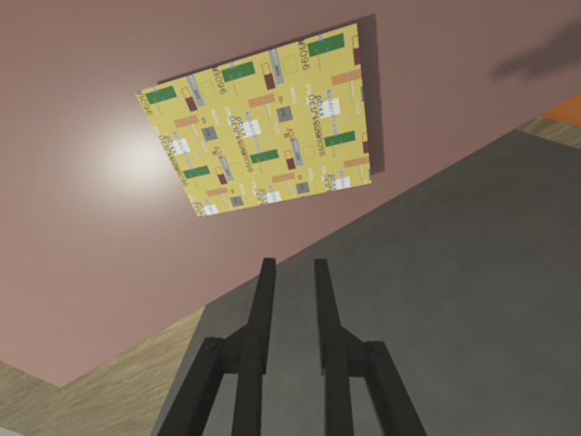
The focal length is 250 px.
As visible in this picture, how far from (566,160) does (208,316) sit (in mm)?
1360

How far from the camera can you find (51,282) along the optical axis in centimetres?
49.1

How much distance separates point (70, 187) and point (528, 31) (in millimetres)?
599

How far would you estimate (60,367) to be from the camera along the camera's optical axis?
26.38 inches

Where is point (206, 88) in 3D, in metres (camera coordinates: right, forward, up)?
(-0.092, 0.271, 0.141)

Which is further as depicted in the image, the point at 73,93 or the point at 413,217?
the point at 413,217

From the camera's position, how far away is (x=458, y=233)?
64.0cm

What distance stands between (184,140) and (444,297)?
1.945 feet

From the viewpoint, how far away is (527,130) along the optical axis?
844 mm

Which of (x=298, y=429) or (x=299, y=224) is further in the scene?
(x=298, y=429)

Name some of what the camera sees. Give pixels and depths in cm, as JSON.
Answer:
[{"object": "book", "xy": [266, 124], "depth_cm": 28.7}]

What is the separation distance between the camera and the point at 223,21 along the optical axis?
0.259 m

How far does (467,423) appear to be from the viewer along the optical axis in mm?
387

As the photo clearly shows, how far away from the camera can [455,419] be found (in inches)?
15.71

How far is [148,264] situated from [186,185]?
20.7cm

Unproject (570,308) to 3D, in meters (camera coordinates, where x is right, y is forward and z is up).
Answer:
(0.456, 0.405, -0.148)

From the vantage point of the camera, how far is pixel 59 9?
26.2 centimetres

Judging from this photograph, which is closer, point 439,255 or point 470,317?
point 470,317
